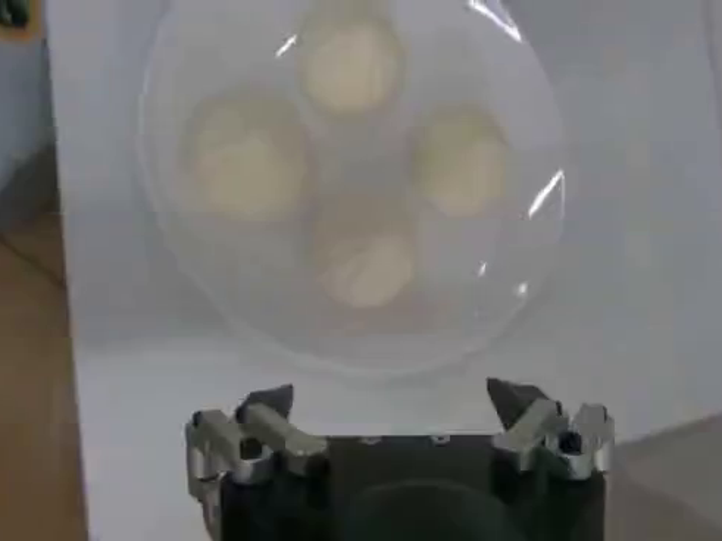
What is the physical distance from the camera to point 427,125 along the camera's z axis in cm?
36.5

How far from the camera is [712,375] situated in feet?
1.393

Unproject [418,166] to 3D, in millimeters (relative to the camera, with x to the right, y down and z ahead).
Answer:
(43, -78, 360)

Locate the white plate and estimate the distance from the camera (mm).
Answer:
(463, 272), 366 mm

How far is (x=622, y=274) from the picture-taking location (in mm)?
408

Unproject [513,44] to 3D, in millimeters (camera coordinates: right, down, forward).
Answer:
(121, -177, 375)

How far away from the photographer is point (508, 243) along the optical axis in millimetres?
375

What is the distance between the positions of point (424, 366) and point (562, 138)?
214 millimetres

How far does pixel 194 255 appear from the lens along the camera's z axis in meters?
0.297

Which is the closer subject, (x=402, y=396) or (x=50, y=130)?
(x=402, y=396)

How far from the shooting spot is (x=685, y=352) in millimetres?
419

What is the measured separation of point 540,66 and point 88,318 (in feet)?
1.222

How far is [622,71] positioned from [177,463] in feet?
1.590

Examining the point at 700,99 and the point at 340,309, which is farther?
the point at 700,99

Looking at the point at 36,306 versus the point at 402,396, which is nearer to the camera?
the point at 402,396

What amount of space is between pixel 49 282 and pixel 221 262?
2.736 ft

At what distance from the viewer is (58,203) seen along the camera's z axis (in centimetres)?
81.8

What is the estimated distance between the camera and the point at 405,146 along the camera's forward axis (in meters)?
0.359
